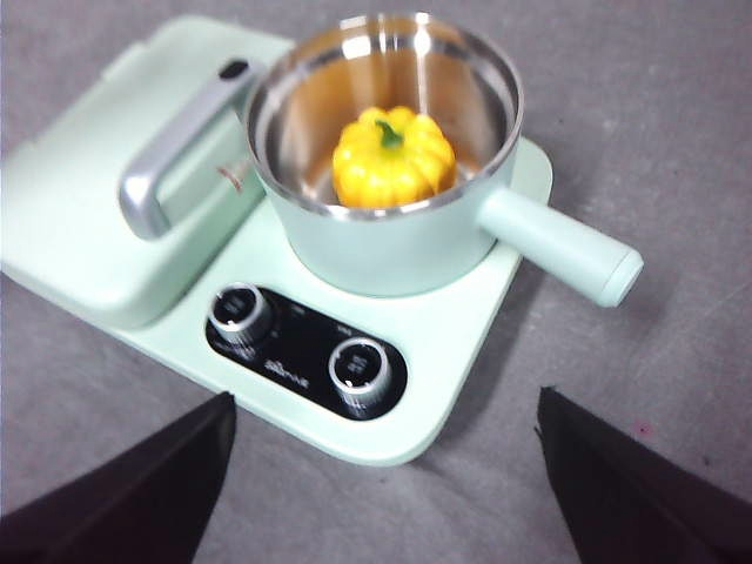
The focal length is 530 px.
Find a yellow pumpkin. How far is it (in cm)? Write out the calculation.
Pixel: (394, 156)
Edge pixels: (332, 160), (455, 155)
Size in pixels = sqrt((455 - 332)^2 + (160 - 155)^2) = 123 px
Real size: about 7.8 cm
Depth = focal length * real size / size in pixels = 530 * 7.8 / 123 = 33.6 cm
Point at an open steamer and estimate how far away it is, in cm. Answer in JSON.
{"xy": [382, 225], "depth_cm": 26.8}
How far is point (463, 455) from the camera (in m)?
0.33
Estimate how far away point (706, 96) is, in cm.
47.1
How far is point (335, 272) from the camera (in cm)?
32.0
